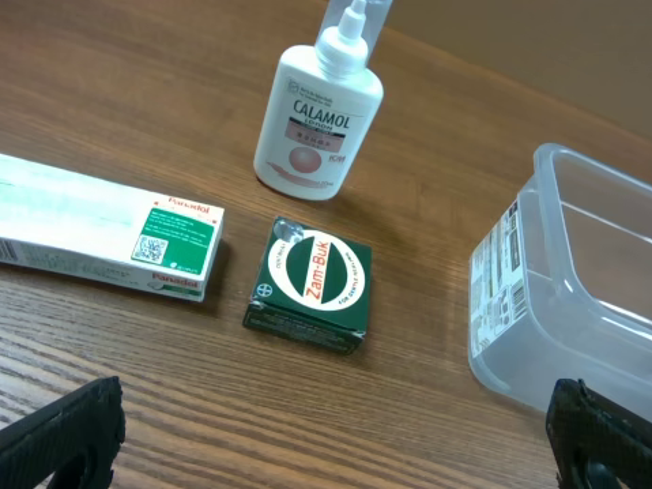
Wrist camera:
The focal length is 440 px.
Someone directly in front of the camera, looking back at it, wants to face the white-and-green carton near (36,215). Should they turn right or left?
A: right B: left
A
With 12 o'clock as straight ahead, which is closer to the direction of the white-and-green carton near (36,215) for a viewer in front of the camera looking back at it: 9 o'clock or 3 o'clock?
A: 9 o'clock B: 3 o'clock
B
